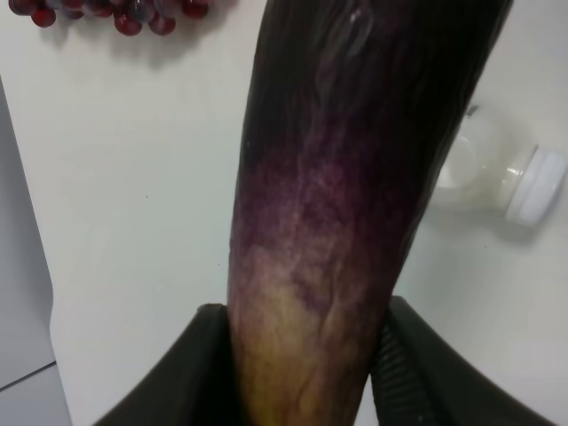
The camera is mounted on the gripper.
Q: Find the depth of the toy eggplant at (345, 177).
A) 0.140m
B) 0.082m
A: B)
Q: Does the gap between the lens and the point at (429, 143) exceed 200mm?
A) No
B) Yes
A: A)
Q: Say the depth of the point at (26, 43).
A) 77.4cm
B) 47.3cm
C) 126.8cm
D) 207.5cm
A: B)
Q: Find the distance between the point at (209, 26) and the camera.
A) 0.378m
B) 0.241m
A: A)
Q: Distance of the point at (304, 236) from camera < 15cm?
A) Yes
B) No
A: A)
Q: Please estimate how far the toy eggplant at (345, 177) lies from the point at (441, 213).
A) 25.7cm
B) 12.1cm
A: A)
